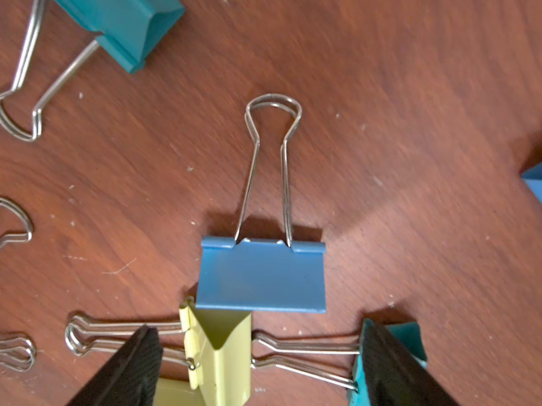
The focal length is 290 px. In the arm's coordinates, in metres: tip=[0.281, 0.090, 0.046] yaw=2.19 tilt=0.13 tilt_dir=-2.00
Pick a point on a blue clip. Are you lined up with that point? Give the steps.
Blue clip: at (254, 274)
Going straight down, the gripper lands at: (268, 303)
Offset right in the image ≈ -0.006 m
Offset up in the image ≈ 0.008 m
Image right, in the arm's axes = (cos(yaw), sin(yaw)) = (cos(2.19), sin(2.19)) = (-0.580, 0.814)
Image up, in the arm's axes = (-sin(yaw), cos(yaw)) = (-0.814, -0.580)
Move = offset right × image right + offset up × image up = -0.006 × (-0.580, 0.814) + 0.008 × (-0.814, -0.580) = (-0.003, -0.010) m
Target = tip + move = (0.281, 0.090) + (-0.003, -0.010) = (0.278, 0.080) m
Length of the move = √((-0.003)² + (-0.010)²) = 0.010 m
Lined up (within 0.02 m)? 0.010 < 0.02, so yes
